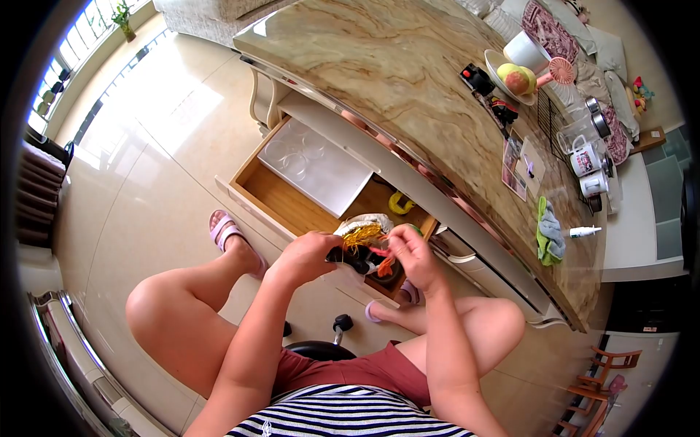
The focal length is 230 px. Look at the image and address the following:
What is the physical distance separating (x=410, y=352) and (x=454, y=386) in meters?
0.147

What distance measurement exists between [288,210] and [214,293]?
0.277m

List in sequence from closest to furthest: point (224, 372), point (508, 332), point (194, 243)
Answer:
point (224, 372)
point (508, 332)
point (194, 243)

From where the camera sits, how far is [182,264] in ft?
1.950

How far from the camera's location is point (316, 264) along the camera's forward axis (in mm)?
339

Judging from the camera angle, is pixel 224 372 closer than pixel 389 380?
Yes

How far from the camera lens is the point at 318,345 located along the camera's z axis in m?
0.516

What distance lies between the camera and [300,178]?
0.565 m

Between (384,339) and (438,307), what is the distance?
1.443 feet

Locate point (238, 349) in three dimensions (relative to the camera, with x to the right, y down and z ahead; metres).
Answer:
(-0.166, 0.182, 0.246)

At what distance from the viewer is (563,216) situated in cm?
38.6

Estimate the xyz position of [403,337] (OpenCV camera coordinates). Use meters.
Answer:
(0.159, 0.398, 0.674)

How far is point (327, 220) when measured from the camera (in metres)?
0.573

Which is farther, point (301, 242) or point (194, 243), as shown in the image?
point (194, 243)

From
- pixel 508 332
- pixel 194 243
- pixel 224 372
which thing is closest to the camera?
pixel 224 372

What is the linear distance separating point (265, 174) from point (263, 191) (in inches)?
1.86

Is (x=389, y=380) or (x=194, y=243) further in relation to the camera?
(x=194, y=243)

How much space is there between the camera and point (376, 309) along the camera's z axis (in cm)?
65.1

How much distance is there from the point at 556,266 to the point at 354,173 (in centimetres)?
58.2

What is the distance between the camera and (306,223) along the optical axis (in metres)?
0.558

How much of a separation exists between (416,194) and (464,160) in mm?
227

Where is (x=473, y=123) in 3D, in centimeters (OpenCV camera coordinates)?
(21.5, -17.7, 34.5)

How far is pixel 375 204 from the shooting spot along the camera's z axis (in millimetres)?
609
